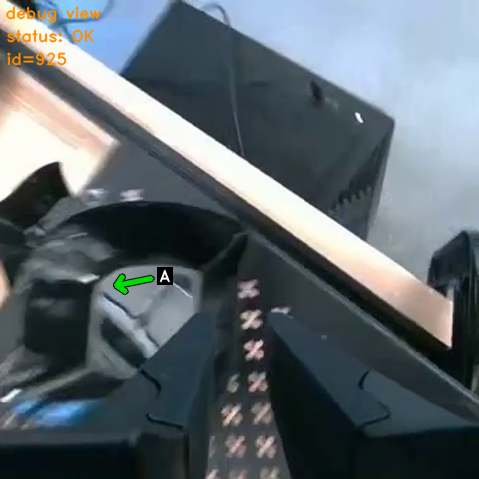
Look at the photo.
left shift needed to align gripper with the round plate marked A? yes
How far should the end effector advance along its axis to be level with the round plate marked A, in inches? 2.7
